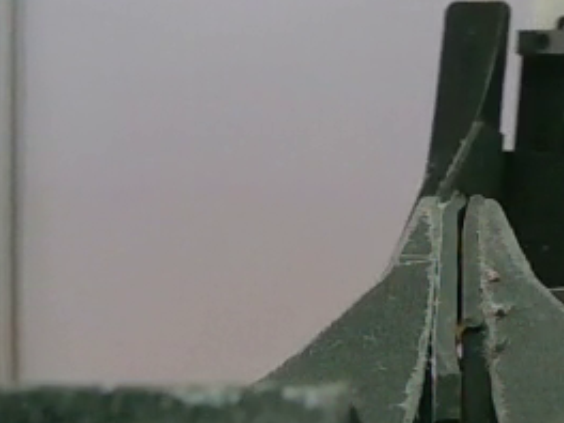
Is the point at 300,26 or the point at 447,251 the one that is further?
the point at 300,26

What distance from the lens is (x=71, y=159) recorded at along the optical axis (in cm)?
107.0

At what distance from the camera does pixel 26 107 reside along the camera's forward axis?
108.5 centimetres

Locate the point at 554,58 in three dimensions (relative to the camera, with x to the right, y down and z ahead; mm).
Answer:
(95, -53, 311)

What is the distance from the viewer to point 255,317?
0.994 meters

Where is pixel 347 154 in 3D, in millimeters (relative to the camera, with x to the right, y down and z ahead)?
(67, -57, 932)

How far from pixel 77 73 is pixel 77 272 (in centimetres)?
21.6

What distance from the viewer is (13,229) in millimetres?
1108

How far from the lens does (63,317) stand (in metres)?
1.092

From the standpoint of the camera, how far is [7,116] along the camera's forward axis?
42.99 inches

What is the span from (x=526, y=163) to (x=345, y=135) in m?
0.629

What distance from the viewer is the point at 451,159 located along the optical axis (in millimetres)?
281

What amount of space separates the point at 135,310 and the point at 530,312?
977 mm

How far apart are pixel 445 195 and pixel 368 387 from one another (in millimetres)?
190

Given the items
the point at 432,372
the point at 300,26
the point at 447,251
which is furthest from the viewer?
the point at 300,26

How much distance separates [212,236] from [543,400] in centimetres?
93.6

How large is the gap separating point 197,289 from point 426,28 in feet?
1.203

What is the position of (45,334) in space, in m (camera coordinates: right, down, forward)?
(-0.250, 0.131, 1.104)

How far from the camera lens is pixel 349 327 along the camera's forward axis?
0.316 ft

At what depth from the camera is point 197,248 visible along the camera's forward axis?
1016mm

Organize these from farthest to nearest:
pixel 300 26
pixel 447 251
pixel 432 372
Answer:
pixel 300 26, pixel 447 251, pixel 432 372
